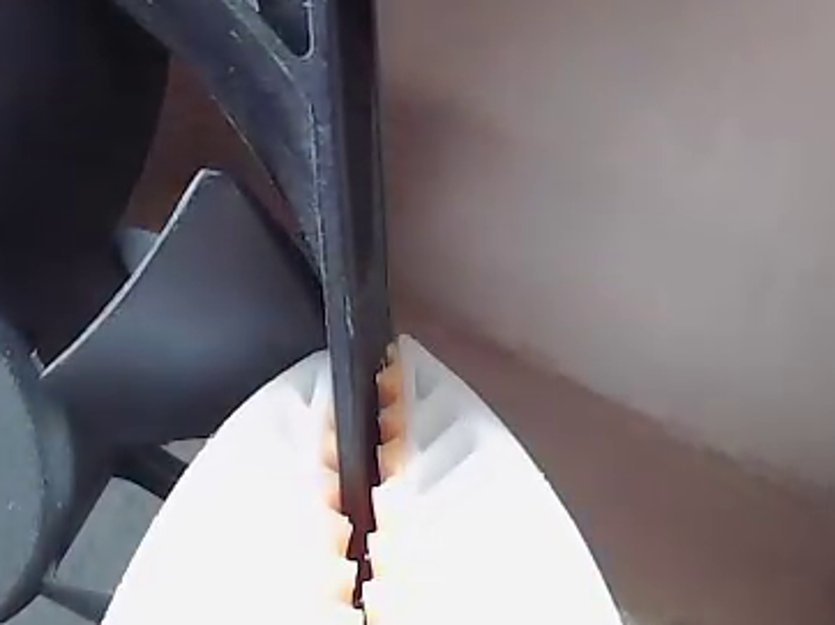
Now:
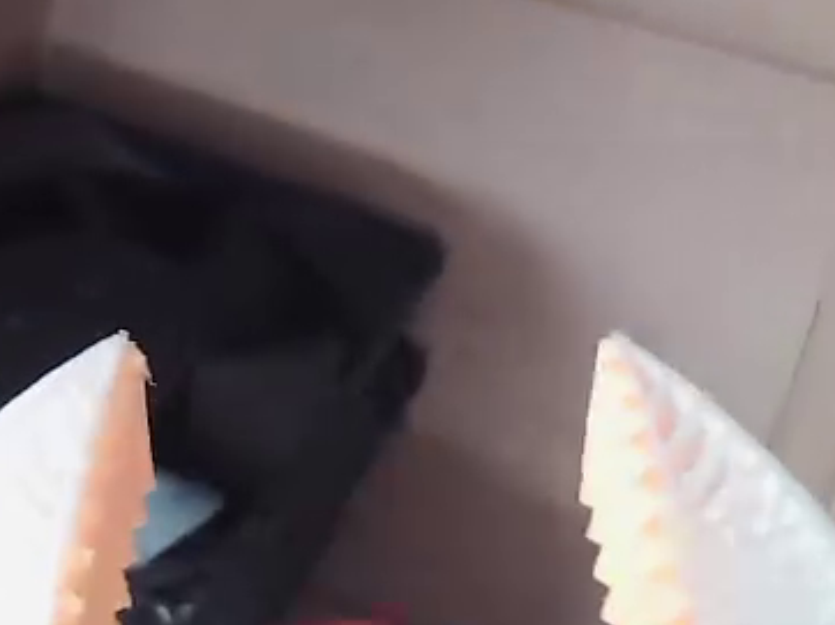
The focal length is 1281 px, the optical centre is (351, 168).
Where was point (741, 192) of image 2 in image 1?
out of view
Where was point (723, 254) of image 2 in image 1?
out of view
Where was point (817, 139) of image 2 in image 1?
out of view
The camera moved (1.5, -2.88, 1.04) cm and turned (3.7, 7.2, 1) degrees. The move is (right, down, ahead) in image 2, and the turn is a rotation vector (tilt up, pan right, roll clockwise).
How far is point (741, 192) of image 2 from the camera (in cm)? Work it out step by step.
Same point in image 1: out of view, so can't triangulate
Estimated depth ≈ 21.7 cm
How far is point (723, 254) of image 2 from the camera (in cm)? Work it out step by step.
Same point in image 1: out of view, so can't triangulate
Estimated depth ≈ 21.8 cm
